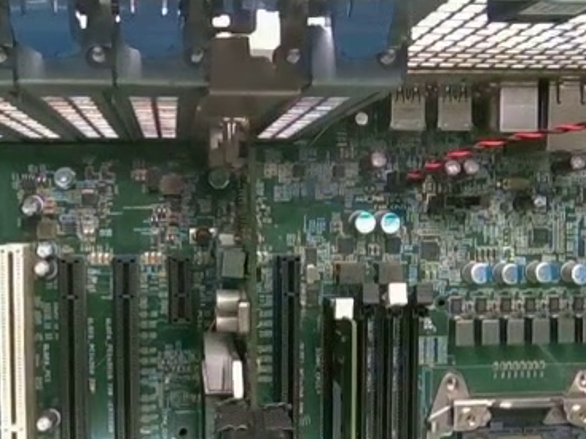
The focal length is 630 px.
Q1. How far does pixel (188,287) lie from the point of view of this shot (mm)? Just the number.
A1. 231

Q2. Can you tell how far pixel (432,107) is from the camera (mm)? Just the number.
A2. 241

Q3. What depth would a depth sensor at the camera report for pixel (174,382) (mm)? Just the number.
A3. 236

